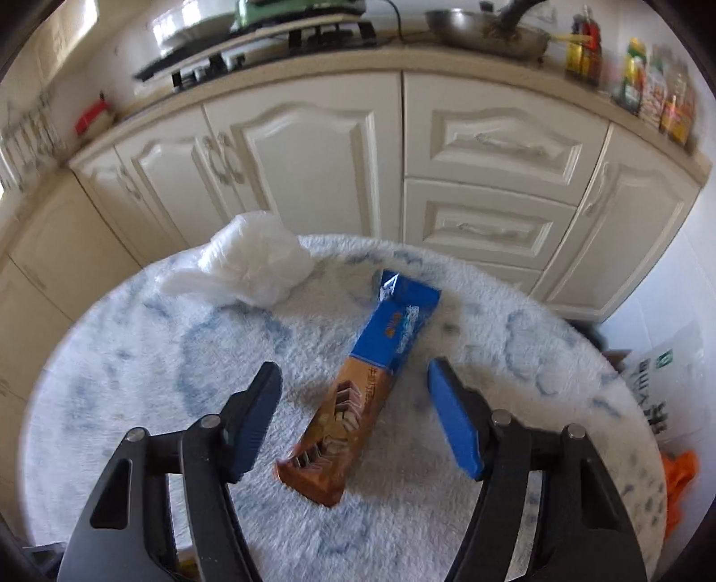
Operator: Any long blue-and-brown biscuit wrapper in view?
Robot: yes
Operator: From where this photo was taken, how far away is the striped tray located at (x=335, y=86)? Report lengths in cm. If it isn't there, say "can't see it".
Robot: can't see it
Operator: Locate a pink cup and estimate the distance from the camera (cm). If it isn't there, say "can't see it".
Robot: can't see it
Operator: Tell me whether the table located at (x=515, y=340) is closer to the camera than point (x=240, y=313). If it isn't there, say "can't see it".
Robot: yes
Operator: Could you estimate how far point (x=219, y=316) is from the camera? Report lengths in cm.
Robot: The depth is 15.1 cm.
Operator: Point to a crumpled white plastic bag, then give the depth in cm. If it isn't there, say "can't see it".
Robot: (x=250, y=263), 12.3 cm
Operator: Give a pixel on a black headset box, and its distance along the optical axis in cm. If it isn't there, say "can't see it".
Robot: can't see it
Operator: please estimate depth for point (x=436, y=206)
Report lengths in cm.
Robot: 53.6 cm.
